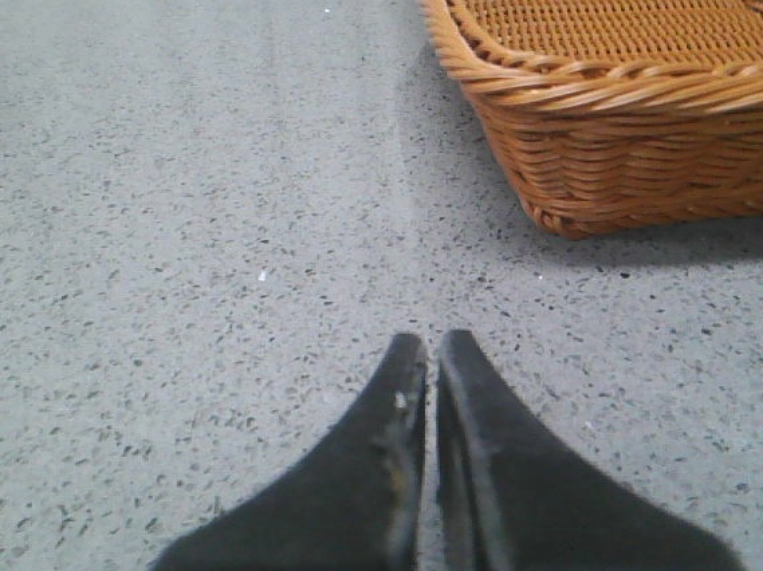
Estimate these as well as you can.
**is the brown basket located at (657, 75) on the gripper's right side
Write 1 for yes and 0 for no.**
1

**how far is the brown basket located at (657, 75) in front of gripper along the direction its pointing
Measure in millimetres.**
73 millimetres

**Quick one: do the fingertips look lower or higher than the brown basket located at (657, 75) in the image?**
lower

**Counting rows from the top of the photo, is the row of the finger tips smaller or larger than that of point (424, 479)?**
smaller

